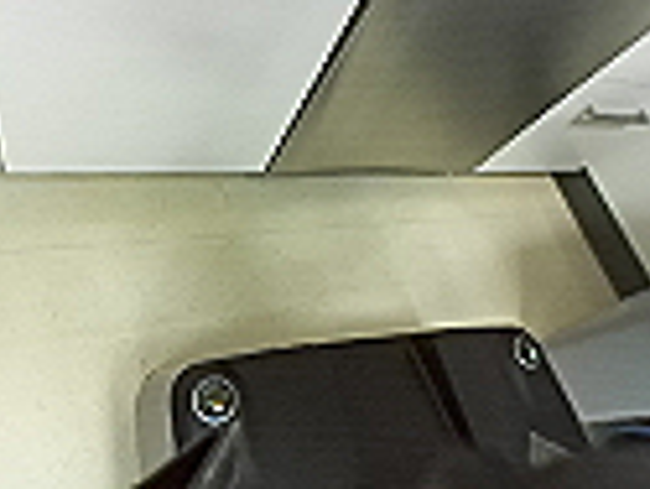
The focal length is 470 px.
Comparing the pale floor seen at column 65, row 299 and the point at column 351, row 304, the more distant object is the point at column 351, row 304.
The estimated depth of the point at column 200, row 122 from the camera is 79.9cm.
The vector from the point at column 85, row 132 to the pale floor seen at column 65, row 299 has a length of 29.4cm.
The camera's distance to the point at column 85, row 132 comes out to 74.7cm.
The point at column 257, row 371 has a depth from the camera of 61.0cm.
